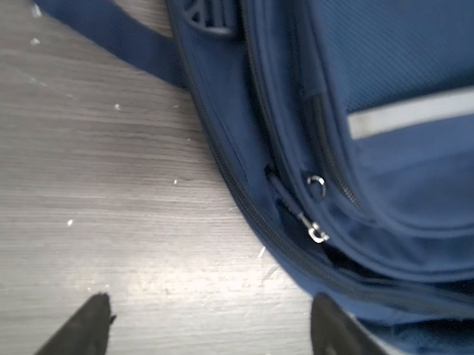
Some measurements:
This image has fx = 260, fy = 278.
Question: Relative to the gripper's current aim, how far over and up or down is the bag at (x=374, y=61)?
a. right 3.1 inches / up 2.9 inches
b. left 3.1 inches / up 2.9 inches
c. left 3.1 inches / down 2.9 inches
d. right 3.1 inches / down 2.9 inches
Answer: a.

Question: Tell me how much farther the gripper must advance to line up with the bag.
a. 1.7 inches
b. 2.5 inches
Answer: b.

